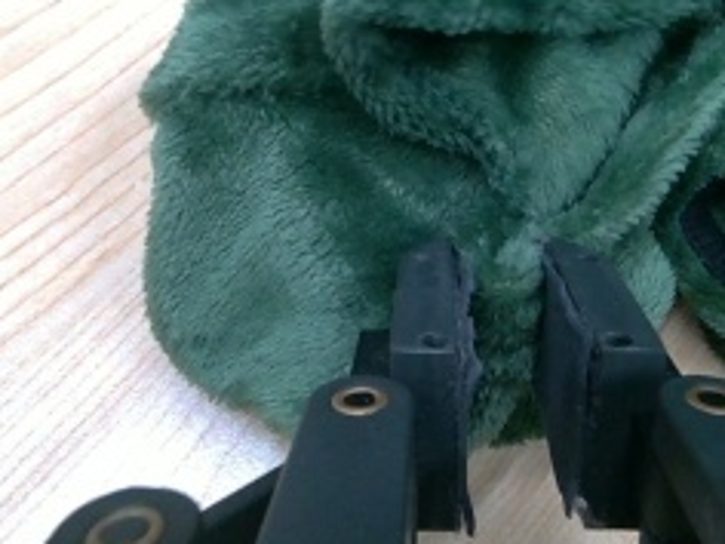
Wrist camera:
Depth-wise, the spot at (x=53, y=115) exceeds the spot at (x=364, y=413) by 9.4cm.
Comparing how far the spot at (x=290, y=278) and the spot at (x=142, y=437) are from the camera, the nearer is the spot at (x=290, y=278).
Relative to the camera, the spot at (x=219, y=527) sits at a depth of 6.2cm.
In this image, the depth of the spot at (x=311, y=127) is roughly 11.8cm.
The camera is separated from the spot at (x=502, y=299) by 9.1cm.
